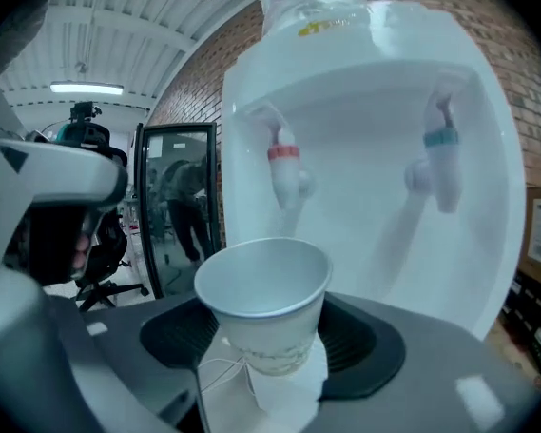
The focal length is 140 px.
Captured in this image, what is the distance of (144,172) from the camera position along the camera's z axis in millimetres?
516

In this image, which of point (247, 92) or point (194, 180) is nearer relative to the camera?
point (247, 92)

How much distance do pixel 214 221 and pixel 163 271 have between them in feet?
1.218

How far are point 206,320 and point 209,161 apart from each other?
659 millimetres

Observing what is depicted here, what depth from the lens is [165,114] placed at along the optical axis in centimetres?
131.6

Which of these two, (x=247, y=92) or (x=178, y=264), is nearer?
(x=247, y=92)

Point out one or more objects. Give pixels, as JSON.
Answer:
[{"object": "blue tap", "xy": [438, 160]}, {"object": "cup", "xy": [263, 283]}, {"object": "red tap", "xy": [285, 164]}]

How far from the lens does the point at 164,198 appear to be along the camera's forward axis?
1.858 feet

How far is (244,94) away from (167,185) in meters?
0.611

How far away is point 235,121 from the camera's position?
150 millimetres

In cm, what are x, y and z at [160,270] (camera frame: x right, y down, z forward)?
(-54.1, 26.0, 57.3)

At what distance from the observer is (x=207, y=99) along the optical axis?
81.5 cm

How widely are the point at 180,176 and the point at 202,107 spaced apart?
26.58 inches

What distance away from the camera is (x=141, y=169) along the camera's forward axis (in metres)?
0.501

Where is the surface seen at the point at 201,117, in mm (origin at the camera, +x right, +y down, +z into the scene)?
(-496, -719, 872)

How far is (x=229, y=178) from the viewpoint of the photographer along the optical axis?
15.8 centimetres

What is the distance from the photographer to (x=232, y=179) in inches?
6.17
